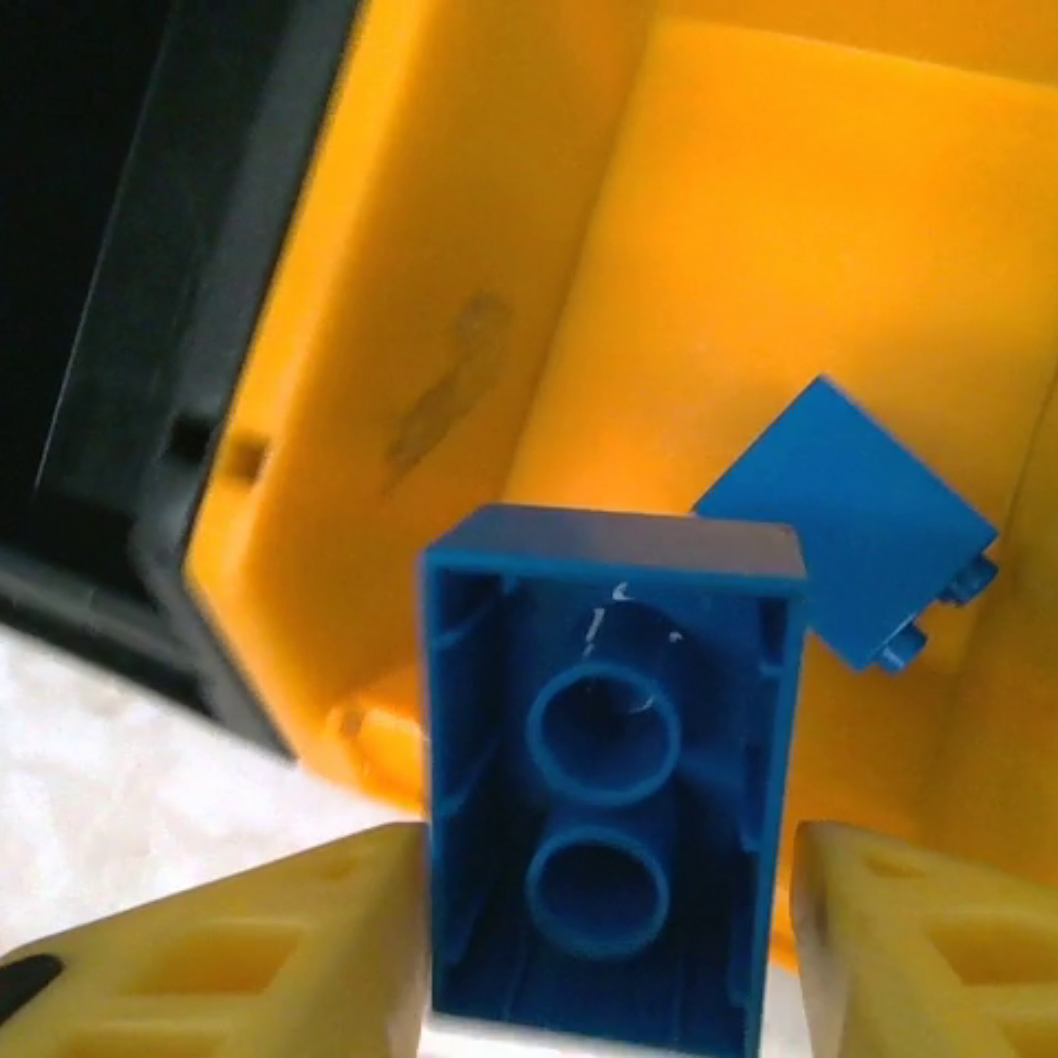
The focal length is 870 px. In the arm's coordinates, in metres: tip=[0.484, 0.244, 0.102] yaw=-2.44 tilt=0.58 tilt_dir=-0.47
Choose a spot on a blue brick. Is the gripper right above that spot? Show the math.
Blue brick: at (609, 794)
Spot straight below the gripper: (614, 865)
Error right in the image ≈ 0.004 m
Error up in the image ≈ 0.011 m
Image right, in the arm's axes = (cos(yaw), sin(yaw)) = (cos(-2.44), sin(-2.44)) = (-0.764, -0.645)
Image up, in the arm's axes = (-sin(yaw), cos(yaw)) = (0.645, -0.764)
Move = error right × image right + error up × image up = 0.004 × (-0.764, -0.645) + 0.011 × (0.645, -0.764) = (0.004, -0.011) m
Target = tip + move = (0.484, 0.244) + (0.004, -0.011) = (0.488, 0.233) m
Length of the move = √(0.004² + (-0.011)²) = 0.012 m
Lined up (within 0.02 m)? 0.012 < 0.02, so yes
